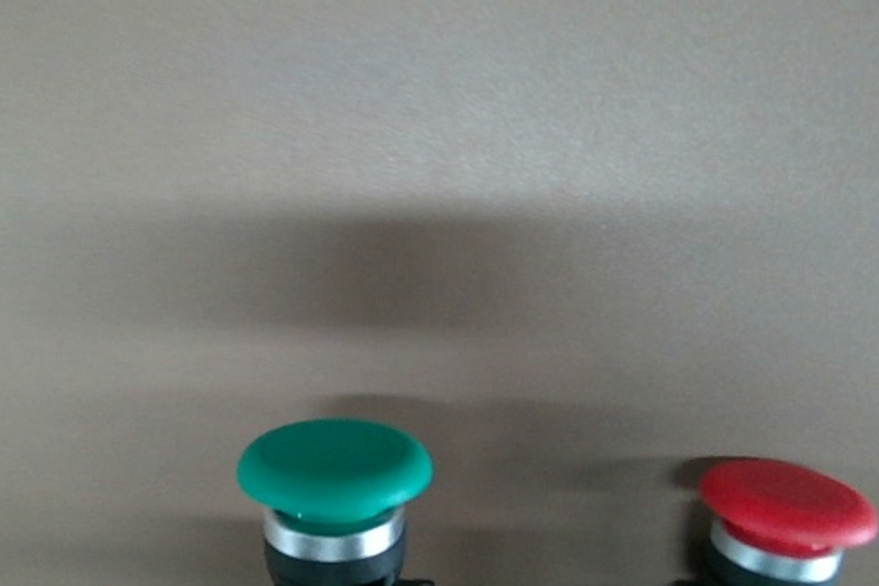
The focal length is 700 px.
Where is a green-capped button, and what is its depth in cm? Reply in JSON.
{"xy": [323, 473], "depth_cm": 13.9}
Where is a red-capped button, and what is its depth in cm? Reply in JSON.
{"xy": [780, 509], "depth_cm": 16.4}
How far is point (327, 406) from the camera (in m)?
0.196
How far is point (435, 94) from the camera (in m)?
0.172
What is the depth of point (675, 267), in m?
0.178
